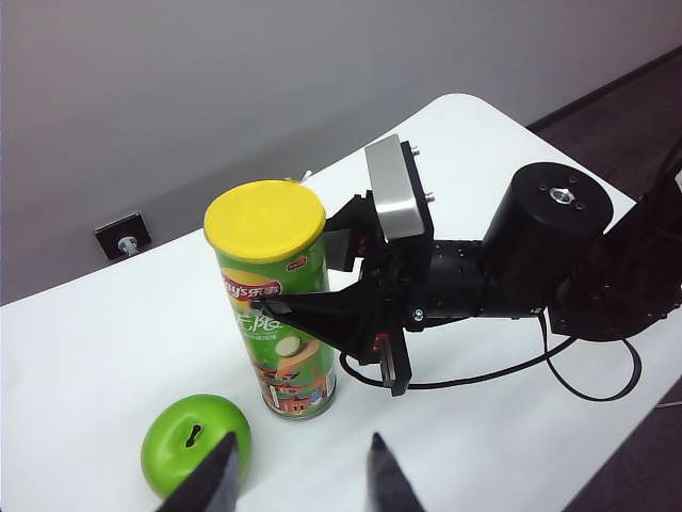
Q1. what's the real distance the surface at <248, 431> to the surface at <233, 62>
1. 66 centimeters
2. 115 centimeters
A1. 1.

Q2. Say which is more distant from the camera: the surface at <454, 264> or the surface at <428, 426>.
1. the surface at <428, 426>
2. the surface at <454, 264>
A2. 1.

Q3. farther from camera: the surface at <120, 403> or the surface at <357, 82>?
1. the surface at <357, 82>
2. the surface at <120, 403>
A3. 1.

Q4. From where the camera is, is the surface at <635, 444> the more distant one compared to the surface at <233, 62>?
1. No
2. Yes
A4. 2.

